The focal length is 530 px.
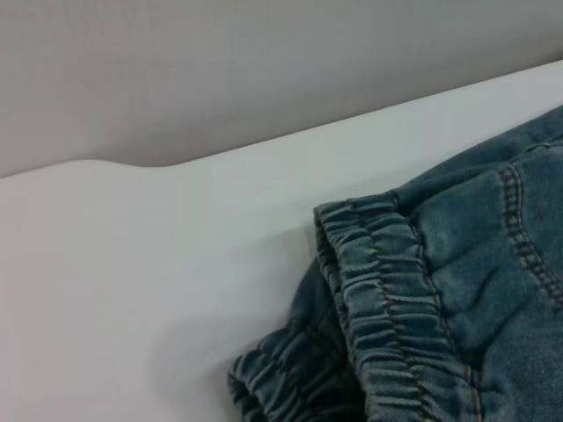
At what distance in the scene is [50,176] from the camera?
12.16 inches

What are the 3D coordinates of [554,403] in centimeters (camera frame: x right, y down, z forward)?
(11.2, 7.6, 21.6)

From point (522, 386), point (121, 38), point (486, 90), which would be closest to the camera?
point (522, 386)

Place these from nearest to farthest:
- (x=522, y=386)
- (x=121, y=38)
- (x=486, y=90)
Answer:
1. (x=522, y=386)
2. (x=121, y=38)
3. (x=486, y=90)

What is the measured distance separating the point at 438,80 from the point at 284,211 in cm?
18.4

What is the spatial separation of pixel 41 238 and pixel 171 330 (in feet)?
0.294

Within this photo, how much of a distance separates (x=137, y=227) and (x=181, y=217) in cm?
2.4

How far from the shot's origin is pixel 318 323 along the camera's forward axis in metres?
0.244

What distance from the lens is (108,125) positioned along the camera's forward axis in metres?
0.310

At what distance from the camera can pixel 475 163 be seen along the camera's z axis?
31.4 cm

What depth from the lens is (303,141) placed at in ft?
1.087

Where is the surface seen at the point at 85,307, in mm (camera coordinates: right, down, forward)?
(-91, 46, 260)

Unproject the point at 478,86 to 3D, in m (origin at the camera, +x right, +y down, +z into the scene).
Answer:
(0.137, -0.086, 0.365)

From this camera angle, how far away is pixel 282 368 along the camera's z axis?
23.1 cm

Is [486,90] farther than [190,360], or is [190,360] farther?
[486,90]

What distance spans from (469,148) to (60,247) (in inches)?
9.50

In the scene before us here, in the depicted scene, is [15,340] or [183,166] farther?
[183,166]

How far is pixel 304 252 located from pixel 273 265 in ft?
0.061

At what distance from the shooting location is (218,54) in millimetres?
302

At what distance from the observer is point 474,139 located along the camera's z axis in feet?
1.098

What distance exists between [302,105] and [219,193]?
0.099m

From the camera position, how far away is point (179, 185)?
12.10 inches

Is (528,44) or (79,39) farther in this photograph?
(528,44)
